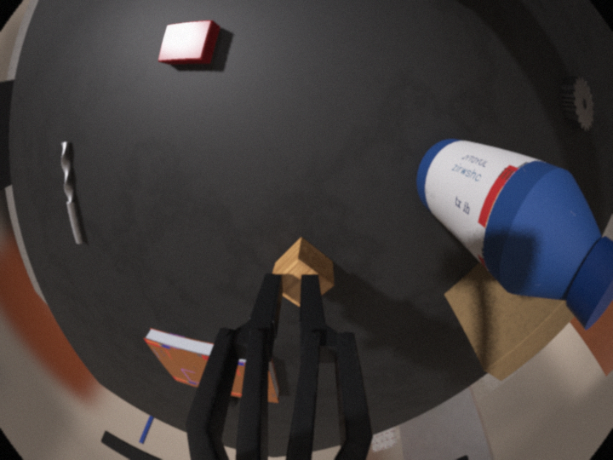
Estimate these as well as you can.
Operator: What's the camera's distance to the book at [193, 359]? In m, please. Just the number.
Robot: 0.233
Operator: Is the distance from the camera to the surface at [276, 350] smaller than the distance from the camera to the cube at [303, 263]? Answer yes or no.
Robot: no
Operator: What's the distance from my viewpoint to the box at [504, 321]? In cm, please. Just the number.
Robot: 11.5
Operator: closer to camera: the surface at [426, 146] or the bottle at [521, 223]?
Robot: bottle at [521, 223]
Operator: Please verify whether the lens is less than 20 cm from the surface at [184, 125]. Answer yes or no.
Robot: yes
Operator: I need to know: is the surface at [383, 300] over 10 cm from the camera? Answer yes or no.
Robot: yes
